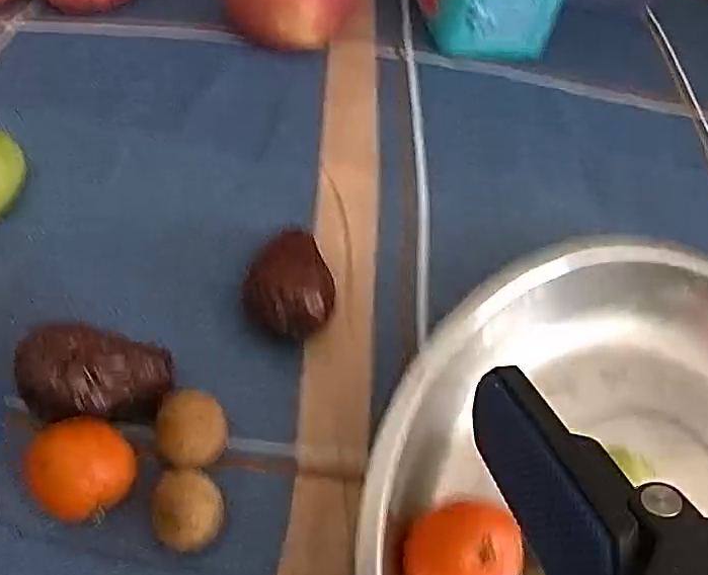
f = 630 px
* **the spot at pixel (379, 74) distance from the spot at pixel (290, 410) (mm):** 187
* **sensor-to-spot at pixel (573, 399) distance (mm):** 240
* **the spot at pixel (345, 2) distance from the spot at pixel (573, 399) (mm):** 228
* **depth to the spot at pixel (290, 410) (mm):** 223
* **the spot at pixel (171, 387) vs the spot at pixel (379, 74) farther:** spot at pixel (379, 74)
